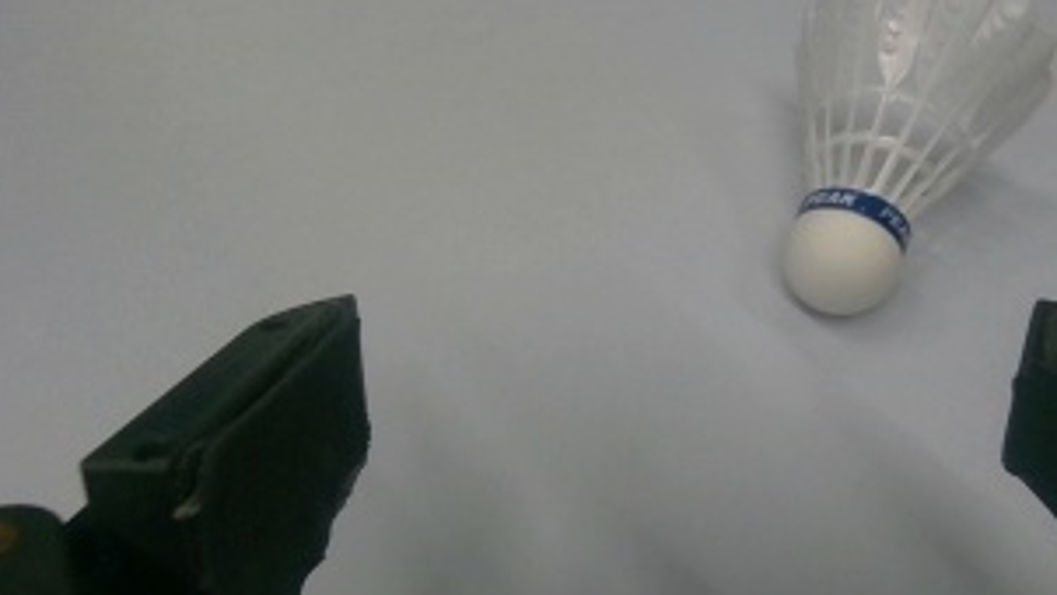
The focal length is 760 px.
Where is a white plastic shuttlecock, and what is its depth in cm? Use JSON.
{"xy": [925, 47], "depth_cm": 17.2}
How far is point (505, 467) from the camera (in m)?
0.15
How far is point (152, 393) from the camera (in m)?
0.16
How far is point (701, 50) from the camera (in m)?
0.25
